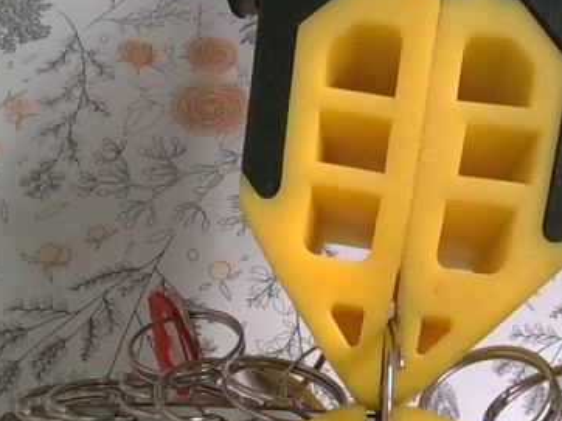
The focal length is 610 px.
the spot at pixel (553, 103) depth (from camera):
0.081 m.
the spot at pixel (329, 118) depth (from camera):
0.089 m.
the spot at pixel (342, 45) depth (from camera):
0.089 m.
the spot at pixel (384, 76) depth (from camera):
0.093 m.
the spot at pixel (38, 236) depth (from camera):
0.268 m.
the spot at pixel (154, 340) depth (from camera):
0.241 m.
